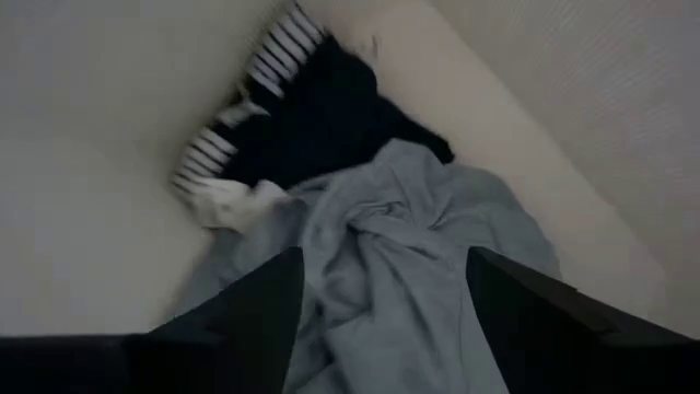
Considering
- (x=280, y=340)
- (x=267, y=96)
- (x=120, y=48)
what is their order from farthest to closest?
1. (x=267, y=96)
2. (x=120, y=48)
3. (x=280, y=340)

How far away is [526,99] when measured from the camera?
0.284 m

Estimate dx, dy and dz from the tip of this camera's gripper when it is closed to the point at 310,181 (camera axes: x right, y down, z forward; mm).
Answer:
(-43, -32, 155)

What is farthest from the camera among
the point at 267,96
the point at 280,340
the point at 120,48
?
the point at 267,96

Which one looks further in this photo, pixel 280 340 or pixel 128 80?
pixel 128 80

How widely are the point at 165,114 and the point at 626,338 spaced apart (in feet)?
0.937

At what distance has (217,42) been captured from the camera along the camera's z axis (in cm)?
23.0

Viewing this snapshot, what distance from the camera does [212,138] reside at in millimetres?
265

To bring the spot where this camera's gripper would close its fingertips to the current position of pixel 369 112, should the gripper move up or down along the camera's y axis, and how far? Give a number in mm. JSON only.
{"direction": "up", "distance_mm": 84}

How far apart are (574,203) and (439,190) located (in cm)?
11.6

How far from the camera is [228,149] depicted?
10.40 inches

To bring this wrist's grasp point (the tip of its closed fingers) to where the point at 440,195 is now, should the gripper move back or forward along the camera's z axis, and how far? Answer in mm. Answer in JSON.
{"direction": "forward", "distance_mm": 158}

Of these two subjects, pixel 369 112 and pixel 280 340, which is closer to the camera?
pixel 280 340

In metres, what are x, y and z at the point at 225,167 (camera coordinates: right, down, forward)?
(-0.096, -0.023, 0.266)

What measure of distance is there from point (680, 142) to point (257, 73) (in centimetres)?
26.6

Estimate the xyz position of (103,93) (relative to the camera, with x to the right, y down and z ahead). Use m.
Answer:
(-0.152, -0.064, 0.213)

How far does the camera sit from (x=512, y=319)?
81 mm

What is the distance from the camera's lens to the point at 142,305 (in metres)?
0.315

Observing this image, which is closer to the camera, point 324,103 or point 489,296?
point 489,296

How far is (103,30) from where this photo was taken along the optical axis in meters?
0.180

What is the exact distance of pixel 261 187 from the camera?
0.266 m

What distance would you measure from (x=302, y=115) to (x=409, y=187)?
96 mm

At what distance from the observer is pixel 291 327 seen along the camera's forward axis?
90 mm

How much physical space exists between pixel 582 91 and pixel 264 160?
223mm

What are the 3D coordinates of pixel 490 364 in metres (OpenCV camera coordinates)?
(0.096, 0.116, 0.247)

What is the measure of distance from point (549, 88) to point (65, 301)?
0.443m

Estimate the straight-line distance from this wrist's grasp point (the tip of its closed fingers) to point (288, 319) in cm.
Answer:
3.7
